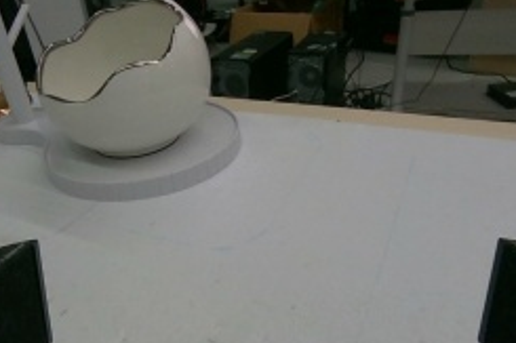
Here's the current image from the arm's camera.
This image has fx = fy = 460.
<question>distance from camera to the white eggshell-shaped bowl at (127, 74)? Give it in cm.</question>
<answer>29.6</answer>
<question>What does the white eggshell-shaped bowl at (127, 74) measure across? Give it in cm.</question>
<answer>12.5</answer>
